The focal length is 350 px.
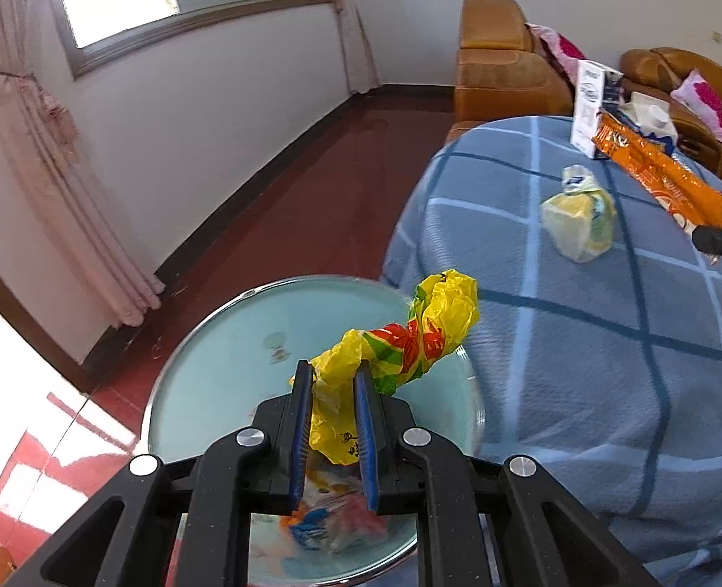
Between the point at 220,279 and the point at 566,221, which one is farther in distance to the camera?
the point at 220,279

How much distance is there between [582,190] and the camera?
0.872 feet

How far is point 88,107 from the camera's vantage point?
0.684m

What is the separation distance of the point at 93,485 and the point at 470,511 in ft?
3.727

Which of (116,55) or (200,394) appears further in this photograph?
(116,55)

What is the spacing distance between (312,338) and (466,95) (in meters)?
1.065

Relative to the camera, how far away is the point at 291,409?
89 mm

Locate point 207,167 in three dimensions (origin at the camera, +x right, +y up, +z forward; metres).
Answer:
(-0.615, 0.514, 1.250)

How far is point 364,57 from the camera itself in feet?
6.743

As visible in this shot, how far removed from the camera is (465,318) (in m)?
0.154

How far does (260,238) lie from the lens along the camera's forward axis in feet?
4.503

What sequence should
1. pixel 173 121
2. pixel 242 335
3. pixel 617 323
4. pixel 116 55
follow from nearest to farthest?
pixel 617 323, pixel 242 335, pixel 116 55, pixel 173 121

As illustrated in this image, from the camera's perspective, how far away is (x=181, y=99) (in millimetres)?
1021

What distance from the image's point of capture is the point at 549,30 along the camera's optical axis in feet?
3.169

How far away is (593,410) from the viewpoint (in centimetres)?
15.8

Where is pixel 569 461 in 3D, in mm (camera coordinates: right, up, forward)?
(114, -90, 146)

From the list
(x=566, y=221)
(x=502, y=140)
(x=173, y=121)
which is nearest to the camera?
(x=566, y=221)

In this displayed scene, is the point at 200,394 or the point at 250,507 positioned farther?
the point at 200,394

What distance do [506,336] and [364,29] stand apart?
261.7 cm

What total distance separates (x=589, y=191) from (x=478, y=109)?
94.4 cm

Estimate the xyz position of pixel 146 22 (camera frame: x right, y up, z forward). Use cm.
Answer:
(-73.3, 96.2, 76.7)

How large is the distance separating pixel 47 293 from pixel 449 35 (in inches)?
106.44
